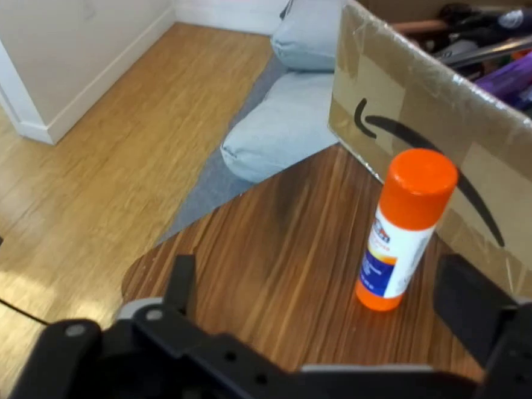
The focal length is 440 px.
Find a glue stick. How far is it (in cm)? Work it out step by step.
Location: (397, 242)
Opposite edges: (374, 216), (428, 241)
Span in pixels = √((428 − 374)² + (241 − 216)²) = 60 px
Real span ≈ 2.5 cm
Distance = focal length × real span ÷ span in pixels = 440 × 2.5 ÷ 60 = 18.3 cm
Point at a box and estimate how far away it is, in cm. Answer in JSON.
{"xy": [526, 188], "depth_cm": 20.7}
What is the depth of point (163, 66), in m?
2.32
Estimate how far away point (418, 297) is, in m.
0.26
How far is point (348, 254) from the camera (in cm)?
27.9
